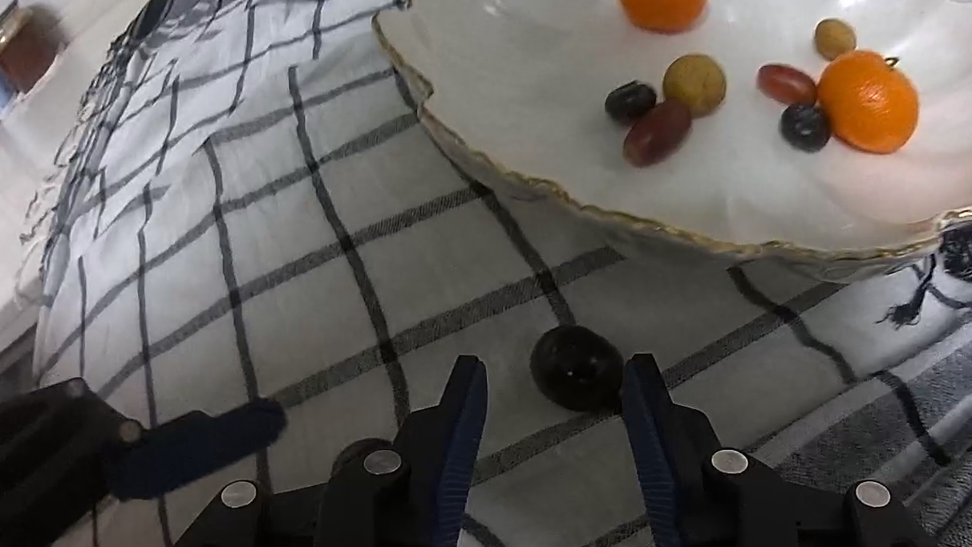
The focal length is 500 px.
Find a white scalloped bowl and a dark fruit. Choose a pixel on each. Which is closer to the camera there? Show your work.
White scalloped bowl: at (513, 39), depth ≈ 22.7 cm
Dark fruit: at (576, 369), depth ≈ 13.9 cm
Compare the depths: 13.9 < 22.7
Closer: dark fruit
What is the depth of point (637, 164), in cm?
18.7
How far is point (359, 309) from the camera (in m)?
0.18
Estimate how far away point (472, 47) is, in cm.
20.5
